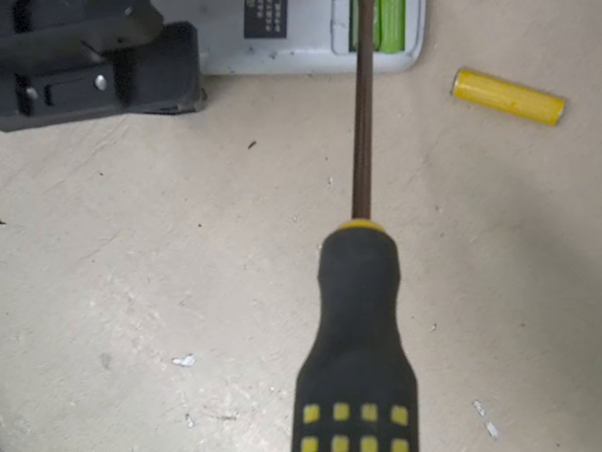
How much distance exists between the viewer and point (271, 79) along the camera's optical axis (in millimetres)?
234

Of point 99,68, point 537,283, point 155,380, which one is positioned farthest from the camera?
point 155,380

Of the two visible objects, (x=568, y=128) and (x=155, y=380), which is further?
(x=155, y=380)

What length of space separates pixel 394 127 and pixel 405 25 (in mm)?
36

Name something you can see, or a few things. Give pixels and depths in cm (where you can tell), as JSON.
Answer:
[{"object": "green batteries", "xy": [388, 4], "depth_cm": 21.2}, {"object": "remote", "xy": [227, 0], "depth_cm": 22.1}, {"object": "black-and-yellow screwdriver", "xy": [362, 422]}]

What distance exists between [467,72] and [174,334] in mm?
157

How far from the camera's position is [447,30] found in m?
0.222

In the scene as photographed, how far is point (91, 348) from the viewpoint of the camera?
239mm

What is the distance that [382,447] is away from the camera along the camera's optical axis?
0.257 feet

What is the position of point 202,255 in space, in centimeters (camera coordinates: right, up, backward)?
(-4.0, -1.2, -23.3)

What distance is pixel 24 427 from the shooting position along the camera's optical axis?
0.242m

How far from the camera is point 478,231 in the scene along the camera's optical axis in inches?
8.38

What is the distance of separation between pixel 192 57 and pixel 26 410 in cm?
16.9

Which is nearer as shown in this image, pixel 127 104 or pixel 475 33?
pixel 127 104

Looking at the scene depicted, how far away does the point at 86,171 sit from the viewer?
24.6cm

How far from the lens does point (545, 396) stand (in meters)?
0.202

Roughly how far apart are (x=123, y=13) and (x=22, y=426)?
0.604 feet

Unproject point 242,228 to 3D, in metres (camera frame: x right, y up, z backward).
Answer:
(-0.023, -0.002, -0.231)
